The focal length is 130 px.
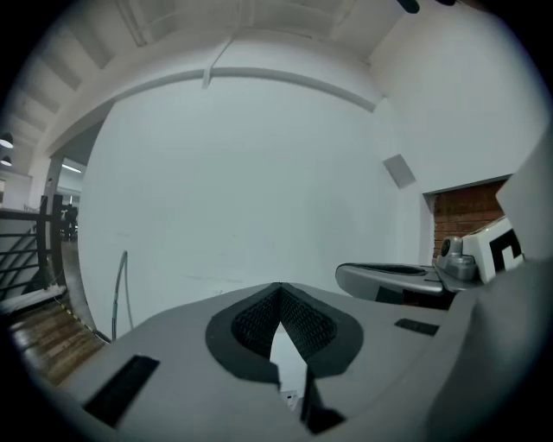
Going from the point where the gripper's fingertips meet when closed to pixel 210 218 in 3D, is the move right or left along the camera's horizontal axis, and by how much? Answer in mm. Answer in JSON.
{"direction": "left", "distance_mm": 294}

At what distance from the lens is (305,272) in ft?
1.871

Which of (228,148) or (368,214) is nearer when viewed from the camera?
(228,148)

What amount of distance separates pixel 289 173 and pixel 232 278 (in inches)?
21.19

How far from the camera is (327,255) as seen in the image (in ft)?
1.933

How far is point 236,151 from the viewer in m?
0.546

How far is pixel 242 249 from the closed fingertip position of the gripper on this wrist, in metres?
0.460

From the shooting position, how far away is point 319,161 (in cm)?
60.4

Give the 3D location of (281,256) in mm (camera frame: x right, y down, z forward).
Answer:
(18, 161, 558)

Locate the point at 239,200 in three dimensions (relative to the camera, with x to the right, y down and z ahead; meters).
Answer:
(-0.160, -0.084, 0.542)

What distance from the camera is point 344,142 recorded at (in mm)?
635

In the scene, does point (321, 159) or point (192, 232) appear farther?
point (321, 159)

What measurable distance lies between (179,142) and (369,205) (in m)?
1.061

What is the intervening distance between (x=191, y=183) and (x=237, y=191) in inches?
8.59

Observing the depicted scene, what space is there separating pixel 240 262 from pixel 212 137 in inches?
23.77

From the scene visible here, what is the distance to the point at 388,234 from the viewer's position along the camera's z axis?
65.7 centimetres

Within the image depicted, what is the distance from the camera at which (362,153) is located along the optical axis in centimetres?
65.2

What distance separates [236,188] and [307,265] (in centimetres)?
46.9

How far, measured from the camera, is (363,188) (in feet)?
2.096

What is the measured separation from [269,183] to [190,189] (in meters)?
0.356

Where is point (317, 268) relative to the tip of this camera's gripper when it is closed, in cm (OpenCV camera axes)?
(18.2, 17.3, 47.0)

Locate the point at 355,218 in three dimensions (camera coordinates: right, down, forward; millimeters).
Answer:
(409, -7, 621)

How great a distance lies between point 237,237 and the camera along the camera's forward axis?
53.5cm

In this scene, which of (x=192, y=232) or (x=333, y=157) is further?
(x=333, y=157)

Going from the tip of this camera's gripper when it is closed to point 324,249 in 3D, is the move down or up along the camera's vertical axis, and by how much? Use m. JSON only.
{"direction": "down", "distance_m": 0.083}
